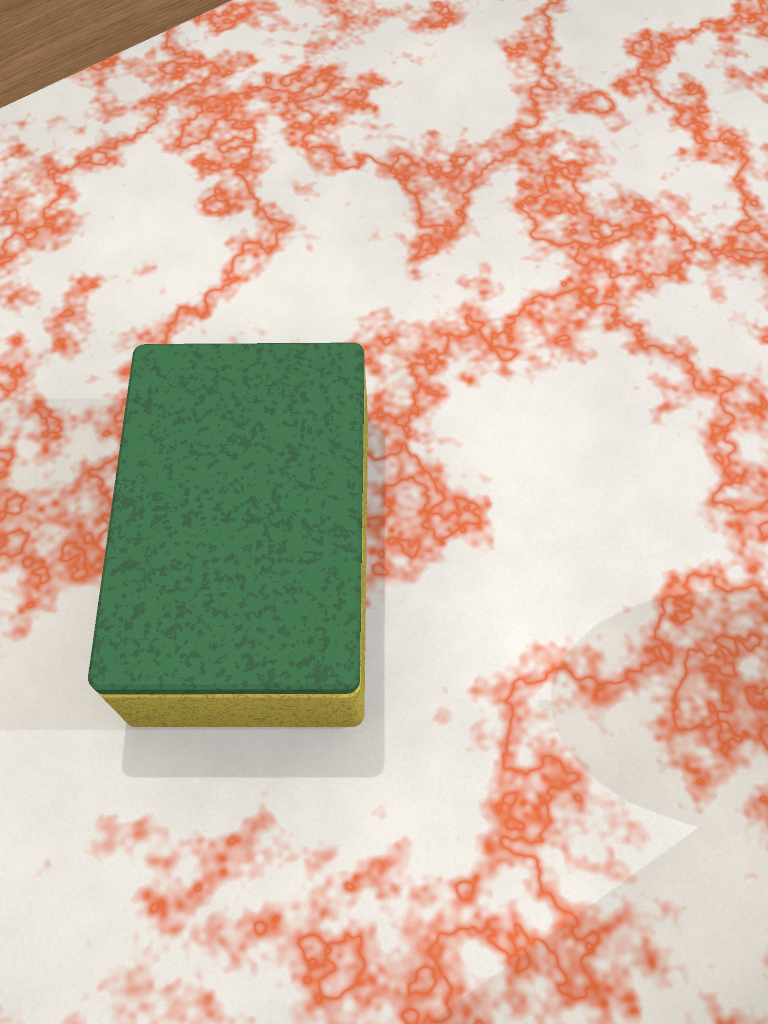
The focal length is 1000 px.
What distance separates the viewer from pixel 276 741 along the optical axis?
274 mm

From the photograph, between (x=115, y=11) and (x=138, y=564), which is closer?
(x=138, y=564)

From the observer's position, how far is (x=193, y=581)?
25.3 centimetres

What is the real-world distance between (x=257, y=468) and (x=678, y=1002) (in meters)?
0.170

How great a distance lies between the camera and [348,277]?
345 mm

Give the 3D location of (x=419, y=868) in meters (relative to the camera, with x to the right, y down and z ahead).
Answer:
(0.009, 0.092, 0.259)

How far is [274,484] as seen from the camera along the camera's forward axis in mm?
265

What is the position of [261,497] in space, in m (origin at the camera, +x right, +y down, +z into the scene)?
(-0.032, -0.004, 0.263)

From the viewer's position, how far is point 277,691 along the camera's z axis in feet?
0.796

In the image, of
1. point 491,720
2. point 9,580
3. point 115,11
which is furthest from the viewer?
point 115,11

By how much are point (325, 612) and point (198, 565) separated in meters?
0.035

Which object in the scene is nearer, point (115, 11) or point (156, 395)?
point (156, 395)

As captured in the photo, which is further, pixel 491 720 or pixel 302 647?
pixel 491 720

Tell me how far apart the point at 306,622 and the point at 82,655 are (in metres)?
0.079

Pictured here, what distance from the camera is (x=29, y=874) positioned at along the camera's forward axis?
260 millimetres

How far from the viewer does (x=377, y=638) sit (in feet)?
0.941

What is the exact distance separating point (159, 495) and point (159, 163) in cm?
16.5

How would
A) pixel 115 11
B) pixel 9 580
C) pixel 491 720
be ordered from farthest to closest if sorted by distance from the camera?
1. pixel 115 11
2. pixel 9 580
3. pixel 491 720

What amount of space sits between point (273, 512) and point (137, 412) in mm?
50

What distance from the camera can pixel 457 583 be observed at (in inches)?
11.57

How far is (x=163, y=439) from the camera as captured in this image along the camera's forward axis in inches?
10.69

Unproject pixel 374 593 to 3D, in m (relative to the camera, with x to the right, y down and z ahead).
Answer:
(-0.003, 0.024, 0.293)

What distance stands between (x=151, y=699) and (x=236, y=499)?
0.055 m
